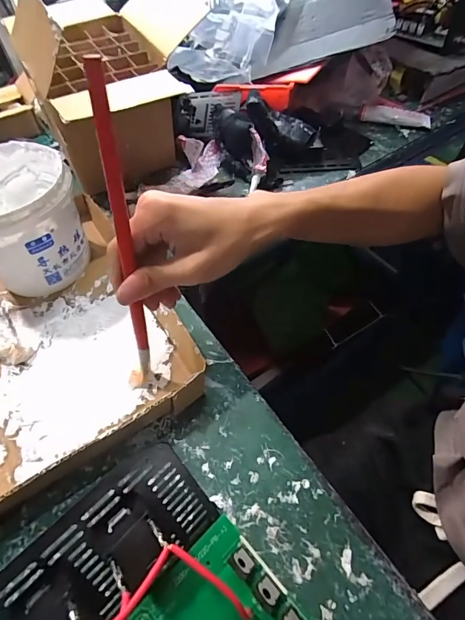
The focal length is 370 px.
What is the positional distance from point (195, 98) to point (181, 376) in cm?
42.6

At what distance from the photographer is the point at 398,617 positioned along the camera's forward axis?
0.846ft

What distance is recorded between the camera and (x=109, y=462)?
0.311 meters

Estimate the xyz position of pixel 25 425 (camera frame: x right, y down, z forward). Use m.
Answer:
(-0.182, 0.099, 0.322)

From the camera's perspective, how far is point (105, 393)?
0.340 m

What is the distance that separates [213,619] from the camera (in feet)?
0.826

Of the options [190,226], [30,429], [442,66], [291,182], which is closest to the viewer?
[190,226]

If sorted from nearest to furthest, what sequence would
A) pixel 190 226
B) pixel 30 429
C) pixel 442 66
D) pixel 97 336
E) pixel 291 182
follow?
pixel 190 226 < pixel 30 429 < pixel 97 336 < pixel 291 182 < pixel 442 66

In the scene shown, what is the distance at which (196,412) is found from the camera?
33.2cm

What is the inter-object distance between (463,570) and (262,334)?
691mm

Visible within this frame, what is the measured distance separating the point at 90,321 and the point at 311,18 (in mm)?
552

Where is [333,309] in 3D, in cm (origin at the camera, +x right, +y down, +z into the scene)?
(28.0, -0.6, 105.7)

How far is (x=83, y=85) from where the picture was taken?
0.394 metres

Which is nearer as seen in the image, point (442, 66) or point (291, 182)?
point (291, 182)

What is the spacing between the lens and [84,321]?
1.249 ft

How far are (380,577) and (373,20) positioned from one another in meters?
0.644

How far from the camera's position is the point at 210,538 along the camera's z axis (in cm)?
27.6

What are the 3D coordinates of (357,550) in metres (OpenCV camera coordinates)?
(0.087, 0.169, 0.277)

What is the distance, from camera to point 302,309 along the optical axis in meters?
1.049

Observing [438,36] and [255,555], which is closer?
[255,555]

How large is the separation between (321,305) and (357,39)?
0.666 m

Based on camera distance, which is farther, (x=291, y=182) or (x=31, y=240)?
(x=291, y=182)

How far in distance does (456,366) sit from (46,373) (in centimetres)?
96.8
